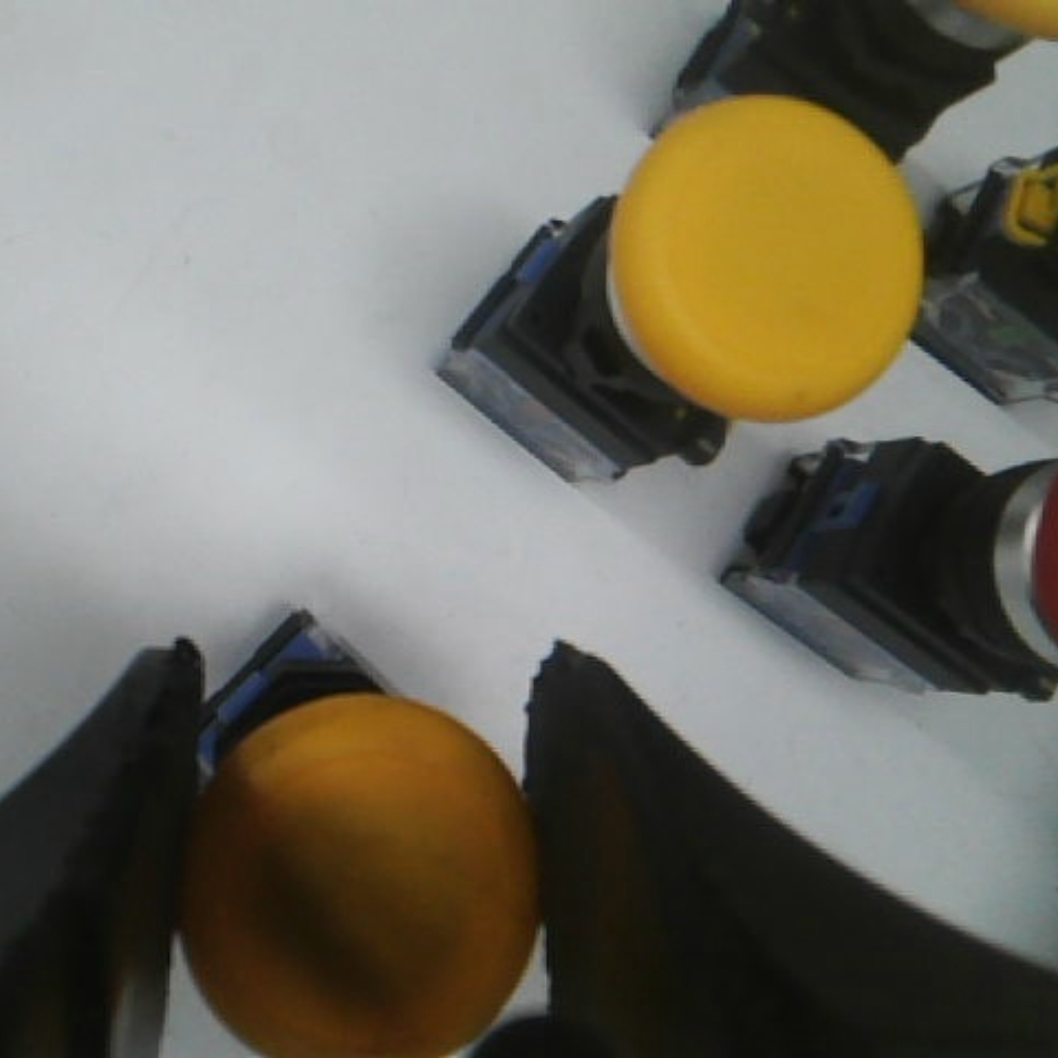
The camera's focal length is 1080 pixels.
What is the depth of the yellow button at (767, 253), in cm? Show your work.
Real size ≈ 3.8 cm
Opposite edges: (767, 98), (767, 419)
Size in the image = 419 - 98 = 321 px
Depth = focal length * real size / size in the image = 1080 * 3.8 / 321 = 12.8 cm
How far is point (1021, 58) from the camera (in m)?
0.225
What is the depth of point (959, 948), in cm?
7.0
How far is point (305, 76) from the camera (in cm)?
19.4
